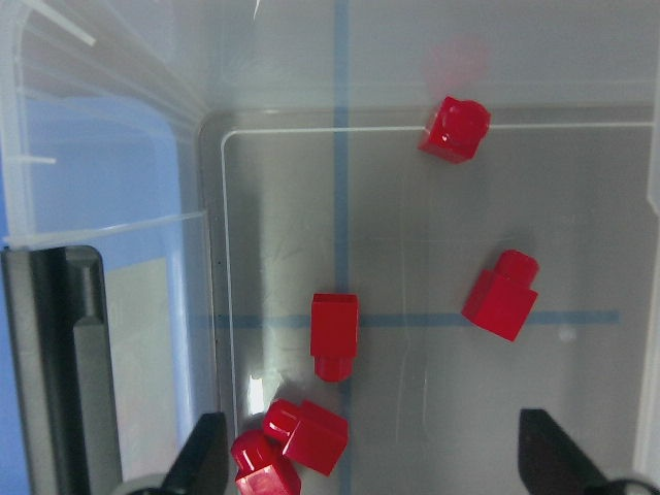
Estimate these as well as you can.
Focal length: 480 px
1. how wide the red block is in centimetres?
3.1
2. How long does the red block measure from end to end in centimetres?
6.0
